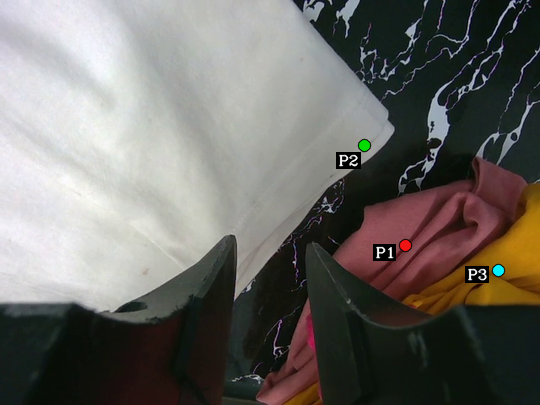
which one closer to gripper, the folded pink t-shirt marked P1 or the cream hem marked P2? The cream hem
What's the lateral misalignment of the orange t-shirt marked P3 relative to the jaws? 0.124 m to the right
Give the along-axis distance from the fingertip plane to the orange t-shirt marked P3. 0.006 m
